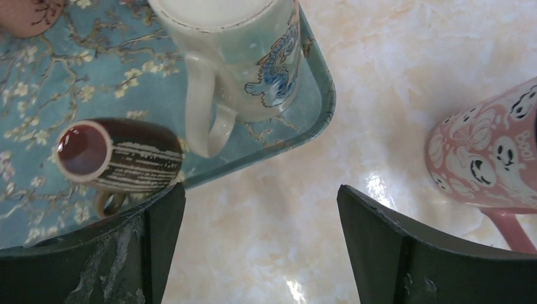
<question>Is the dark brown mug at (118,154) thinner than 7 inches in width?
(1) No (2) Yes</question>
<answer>2</answer>
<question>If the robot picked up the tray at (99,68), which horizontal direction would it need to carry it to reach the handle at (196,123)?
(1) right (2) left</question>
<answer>1</answer>
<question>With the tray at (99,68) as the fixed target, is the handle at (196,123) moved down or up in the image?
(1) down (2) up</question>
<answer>2</answer>
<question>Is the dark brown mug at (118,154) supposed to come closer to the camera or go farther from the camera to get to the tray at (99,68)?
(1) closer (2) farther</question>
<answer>2</answer>
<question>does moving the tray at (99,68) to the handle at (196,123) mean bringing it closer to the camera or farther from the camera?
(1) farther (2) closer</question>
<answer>2</answer>
